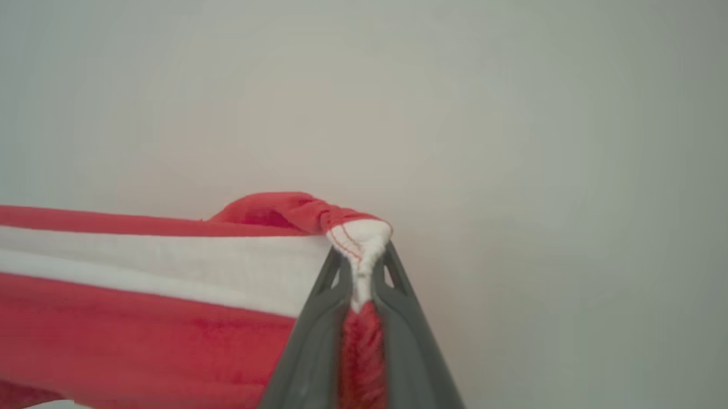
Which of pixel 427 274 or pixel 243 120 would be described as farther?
pixel 243 120

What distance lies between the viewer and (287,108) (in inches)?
11.88

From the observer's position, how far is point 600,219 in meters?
0.192

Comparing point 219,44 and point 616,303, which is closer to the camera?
point 616,303

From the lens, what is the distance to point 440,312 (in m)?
0.263

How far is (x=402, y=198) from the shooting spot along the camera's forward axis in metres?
0.250

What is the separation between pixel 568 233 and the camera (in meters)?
0.199

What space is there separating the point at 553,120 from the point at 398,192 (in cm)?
11.6

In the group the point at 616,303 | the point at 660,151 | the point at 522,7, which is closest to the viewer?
the point at 660,151

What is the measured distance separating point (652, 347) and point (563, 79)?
0.194 m

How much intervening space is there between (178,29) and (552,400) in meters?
0.488

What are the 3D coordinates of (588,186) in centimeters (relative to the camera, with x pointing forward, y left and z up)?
(19.4, -13.6, 1.1)

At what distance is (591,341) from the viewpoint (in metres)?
0.221

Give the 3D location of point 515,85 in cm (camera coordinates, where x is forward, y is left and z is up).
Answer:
(23.9, -10.9, 8.5)

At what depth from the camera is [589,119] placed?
0.205m

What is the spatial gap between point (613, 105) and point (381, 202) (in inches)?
6.39

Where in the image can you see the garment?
[113, 313]

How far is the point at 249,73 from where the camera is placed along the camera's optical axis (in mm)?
313
